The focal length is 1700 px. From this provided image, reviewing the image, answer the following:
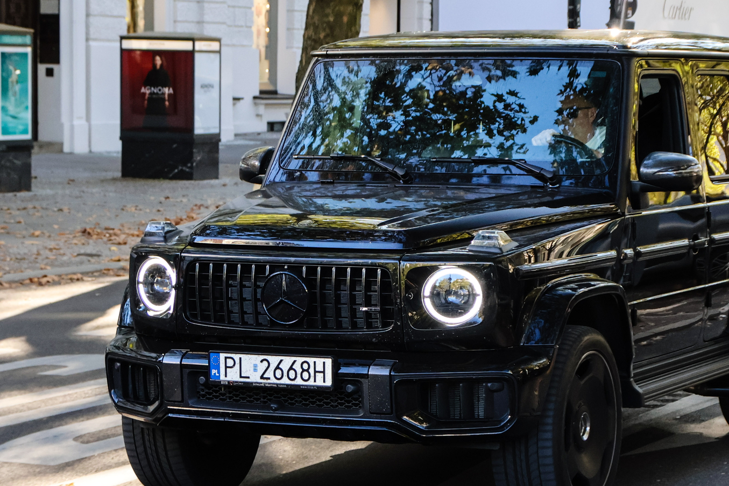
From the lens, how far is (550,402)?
6.01 meters

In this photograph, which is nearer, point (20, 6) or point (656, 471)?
point (656, 471)

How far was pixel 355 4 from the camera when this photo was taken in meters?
18.9

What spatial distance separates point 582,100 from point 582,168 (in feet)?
1.08

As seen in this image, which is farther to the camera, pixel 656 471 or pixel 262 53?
pixel 262 53

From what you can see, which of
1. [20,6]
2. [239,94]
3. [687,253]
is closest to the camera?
[687,253]

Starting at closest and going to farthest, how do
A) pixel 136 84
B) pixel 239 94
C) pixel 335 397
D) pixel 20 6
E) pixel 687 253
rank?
pixel 335 397 → pixel 687 253 → pixel 136 84 → pixel 20 6 → pixel 239 94

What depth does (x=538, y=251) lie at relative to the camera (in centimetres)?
612

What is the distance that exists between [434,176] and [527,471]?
1372mm

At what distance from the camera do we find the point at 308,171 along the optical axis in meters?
7.17

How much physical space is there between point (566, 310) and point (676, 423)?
2.88 metres

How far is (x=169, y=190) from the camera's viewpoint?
22.8m

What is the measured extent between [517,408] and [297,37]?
31.9 meters

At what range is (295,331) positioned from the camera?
5985 millimetres

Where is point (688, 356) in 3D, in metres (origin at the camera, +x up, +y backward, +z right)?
(-0.50, -7.37, 1.42)

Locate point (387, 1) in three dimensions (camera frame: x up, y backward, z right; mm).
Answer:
(5851, -41638, 558)

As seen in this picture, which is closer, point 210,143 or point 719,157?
point 719,157

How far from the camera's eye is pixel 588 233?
6.49m

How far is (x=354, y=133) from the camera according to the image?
7243 mm

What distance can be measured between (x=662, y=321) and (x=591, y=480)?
94 cm

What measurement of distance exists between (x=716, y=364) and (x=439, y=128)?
1712 millimetres

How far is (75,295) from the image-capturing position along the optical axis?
544 inches

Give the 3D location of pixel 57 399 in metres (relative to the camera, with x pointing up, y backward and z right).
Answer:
(-0.83, -9.14, -1.63)
